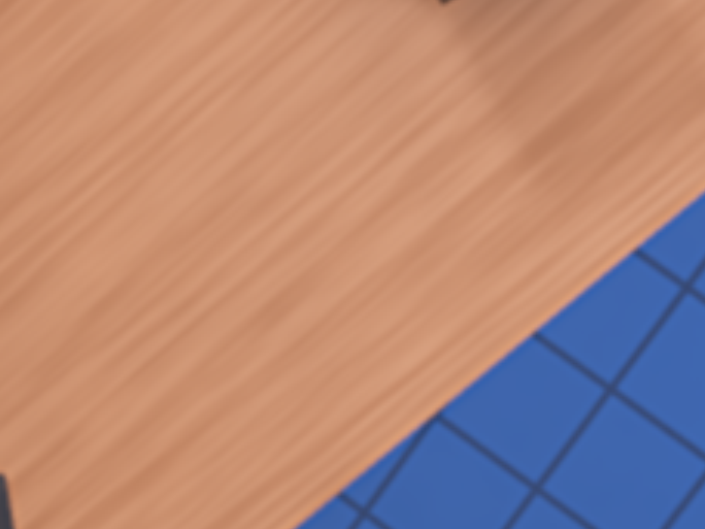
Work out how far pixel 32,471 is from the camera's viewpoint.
Depth: 417 mm.
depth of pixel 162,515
I'd estimate 412 mm.
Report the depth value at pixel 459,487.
399 mm or so.
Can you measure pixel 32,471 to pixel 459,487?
130 mm or so.
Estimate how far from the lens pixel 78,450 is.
The depth is 415 mm.
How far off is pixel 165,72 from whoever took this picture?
Its depth is about 404 mm.
